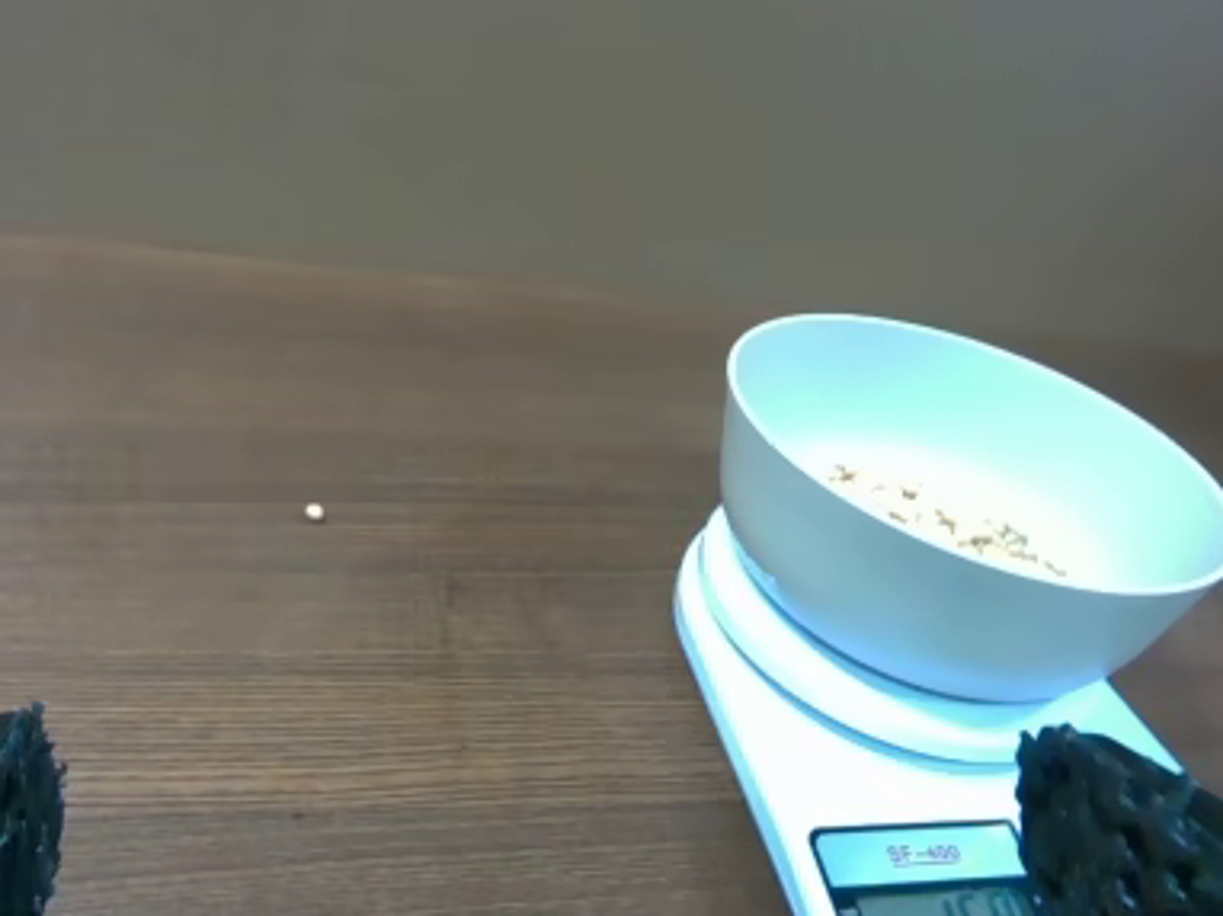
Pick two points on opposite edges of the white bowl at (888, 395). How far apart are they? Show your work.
Physical size ≈ 13.7 cm
Edge pixels: (726, 424), (1186, 609)
Size in pixels = √((1186 − 726)² + (609 − 424)²) = 496 px
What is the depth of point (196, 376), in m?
0.470
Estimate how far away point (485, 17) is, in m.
0.559
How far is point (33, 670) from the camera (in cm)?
31.0
